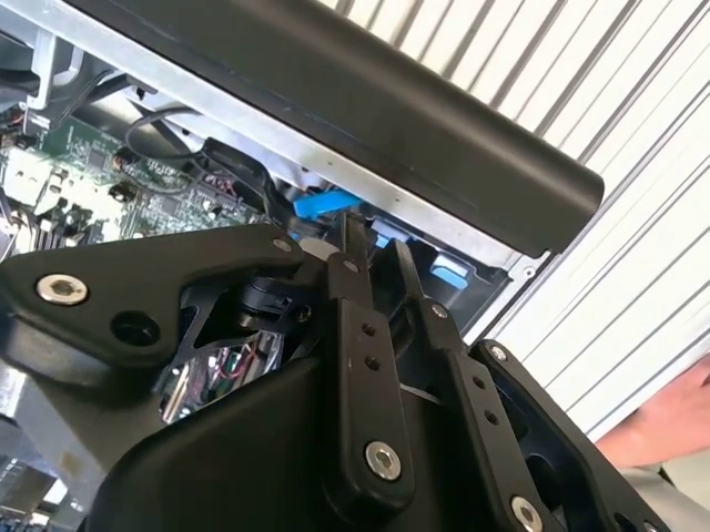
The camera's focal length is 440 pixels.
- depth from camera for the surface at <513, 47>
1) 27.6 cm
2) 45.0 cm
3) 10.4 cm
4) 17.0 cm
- 1
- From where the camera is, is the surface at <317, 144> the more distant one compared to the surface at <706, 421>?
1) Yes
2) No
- 2
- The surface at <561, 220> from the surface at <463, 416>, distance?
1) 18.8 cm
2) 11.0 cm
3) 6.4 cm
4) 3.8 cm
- 2
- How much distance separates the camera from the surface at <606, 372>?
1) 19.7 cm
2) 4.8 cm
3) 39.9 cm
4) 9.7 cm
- 3
